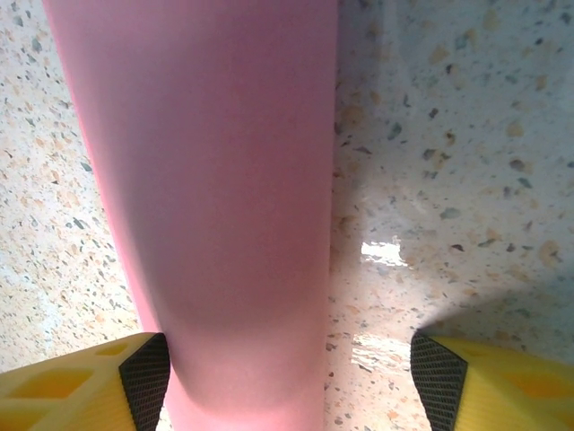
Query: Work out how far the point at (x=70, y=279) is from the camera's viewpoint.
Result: Approximately 5.8 inches.
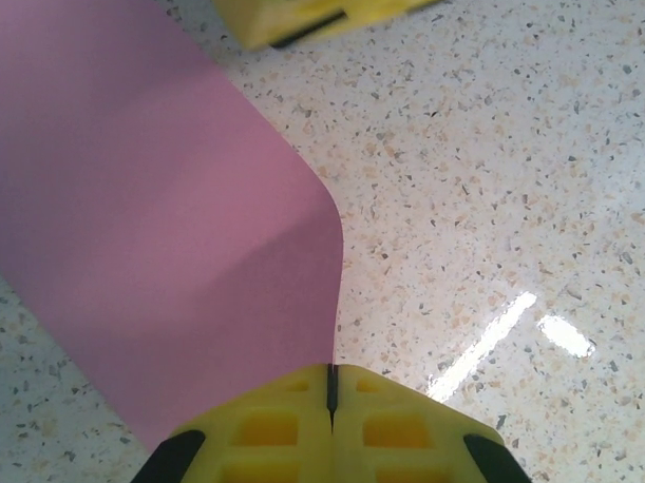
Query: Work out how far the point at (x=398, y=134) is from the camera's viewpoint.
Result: Approximately 6.0 inches.
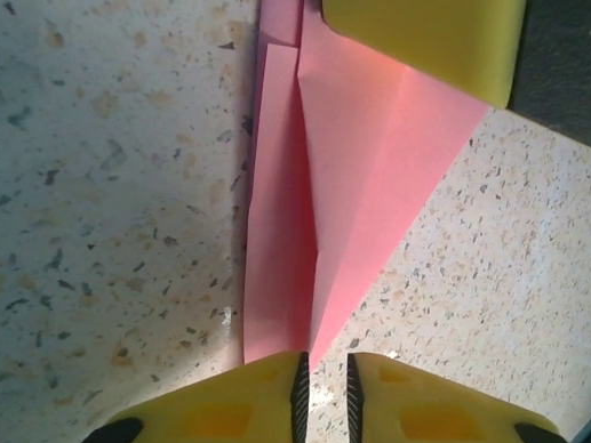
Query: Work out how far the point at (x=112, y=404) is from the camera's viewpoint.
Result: Approximately 3.6 inches.
